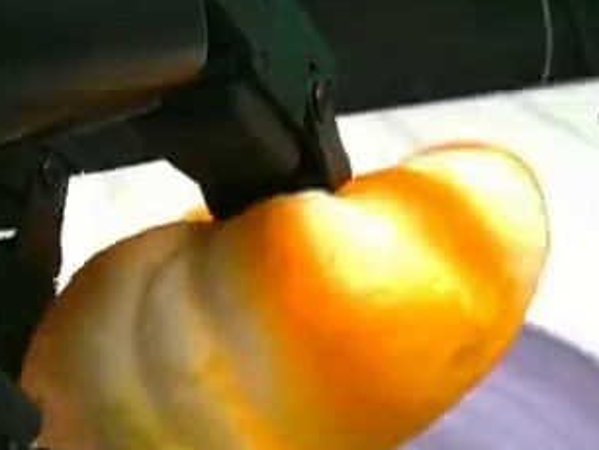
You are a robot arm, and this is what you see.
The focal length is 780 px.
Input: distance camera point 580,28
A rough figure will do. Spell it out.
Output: Fifty-one centimetres
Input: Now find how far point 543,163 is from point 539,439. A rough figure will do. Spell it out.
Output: Twenty-two centimetres
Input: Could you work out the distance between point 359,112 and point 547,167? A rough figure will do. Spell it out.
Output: Fourteen centimetres
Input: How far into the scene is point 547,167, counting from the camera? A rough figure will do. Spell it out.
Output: Forty centimetres
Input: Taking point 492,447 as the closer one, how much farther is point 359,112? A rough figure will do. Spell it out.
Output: Twenty-nine centimetres
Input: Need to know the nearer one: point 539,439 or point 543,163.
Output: Point 539,439
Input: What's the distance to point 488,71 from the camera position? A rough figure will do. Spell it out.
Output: Fifty-one centimetres
